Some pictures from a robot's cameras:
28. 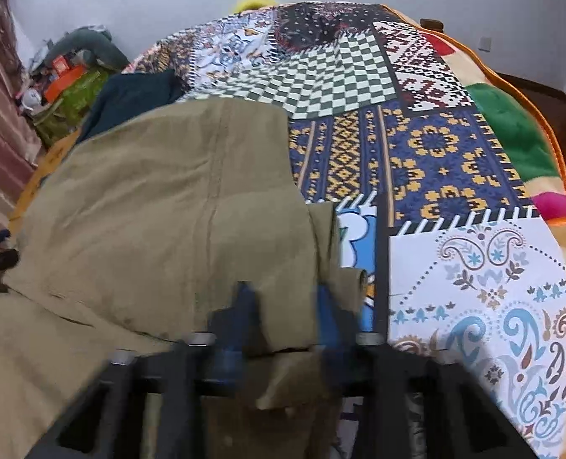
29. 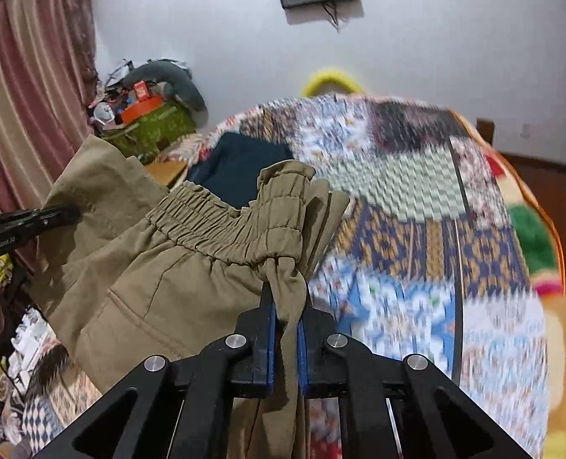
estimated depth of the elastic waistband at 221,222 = 17.6 cm
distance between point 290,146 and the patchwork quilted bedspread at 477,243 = 50.0 cm
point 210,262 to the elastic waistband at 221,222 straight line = 3.4 cm
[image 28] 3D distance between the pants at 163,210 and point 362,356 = 13.7 cm
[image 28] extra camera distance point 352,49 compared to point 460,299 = 20.4 cm
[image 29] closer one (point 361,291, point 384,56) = Point 361,291
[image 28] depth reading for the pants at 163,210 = 15.0 cm
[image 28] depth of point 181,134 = 19.8 cm
